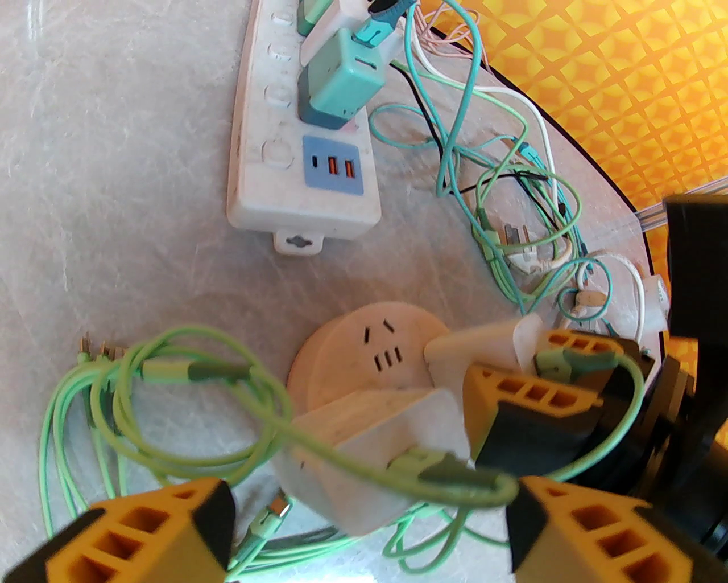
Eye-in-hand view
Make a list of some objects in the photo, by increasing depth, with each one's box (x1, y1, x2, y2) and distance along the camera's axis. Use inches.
- green charging cable: [39, 326, 644, 581]; 5.0 in
- white power plug: [424, 314, 544, 408]; 5.7 in
- teal charger: [298, 28, 386, 129]; 5.9 in
- white power strip: [227, 0, 381, 256]; 6.8 in
- round power socket: [287, 302, 449, 414]; 7.2 in
- white power plug: [505, 224, 573, 275]; 10.8 in
- white cable: [408, 29, 559, 208]; 11.9 in
- pink cable: [415, 2, 490, 72]; 12.2 in
- white power plug: [557, 290, 607, 329]; 12.8 in

